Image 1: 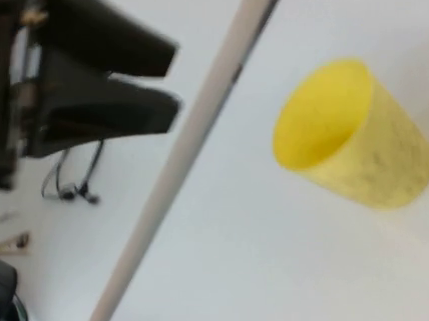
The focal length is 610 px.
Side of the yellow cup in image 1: right.
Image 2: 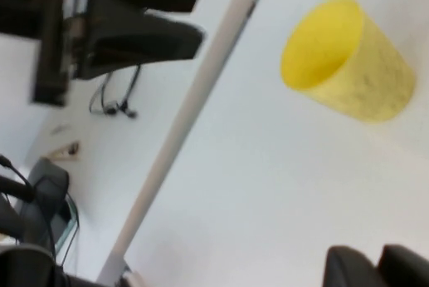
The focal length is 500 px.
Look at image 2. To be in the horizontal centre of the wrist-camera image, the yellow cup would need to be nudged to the left.
